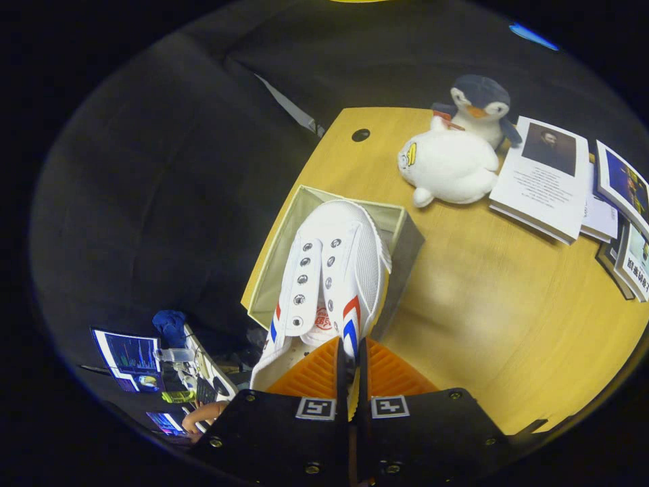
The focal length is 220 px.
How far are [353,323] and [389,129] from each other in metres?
0.603

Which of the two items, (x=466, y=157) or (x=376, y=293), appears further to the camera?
(x=466, y=157)

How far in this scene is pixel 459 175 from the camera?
291 millimetres

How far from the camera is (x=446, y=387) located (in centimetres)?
27.3

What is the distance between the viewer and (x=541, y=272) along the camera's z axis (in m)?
0.239

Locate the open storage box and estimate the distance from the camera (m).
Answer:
(403, 233), 0.270 m

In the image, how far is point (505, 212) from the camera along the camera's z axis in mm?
274

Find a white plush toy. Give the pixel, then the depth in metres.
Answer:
(447, 166), 0.297 metres

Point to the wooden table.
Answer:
(488, 318)

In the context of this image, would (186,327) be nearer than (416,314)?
No

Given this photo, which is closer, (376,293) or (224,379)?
(376,293)

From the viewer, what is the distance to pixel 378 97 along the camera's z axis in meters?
0.545

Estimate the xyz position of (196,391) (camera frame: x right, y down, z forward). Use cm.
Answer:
(-72.4, 86.3, 75.8)

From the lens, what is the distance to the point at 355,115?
2.066 ft

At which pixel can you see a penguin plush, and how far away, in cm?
(481, 105), 20.6 cm

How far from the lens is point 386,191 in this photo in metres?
0.473

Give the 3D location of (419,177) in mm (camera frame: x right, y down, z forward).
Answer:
(163, -135, 349)

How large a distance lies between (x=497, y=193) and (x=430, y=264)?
192 mm

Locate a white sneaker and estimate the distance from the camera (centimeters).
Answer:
(332, 270), 15.1 centimeters

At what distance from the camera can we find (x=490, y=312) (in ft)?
0.917

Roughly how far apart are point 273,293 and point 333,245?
0.268m

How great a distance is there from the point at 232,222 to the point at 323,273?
0.900 meters
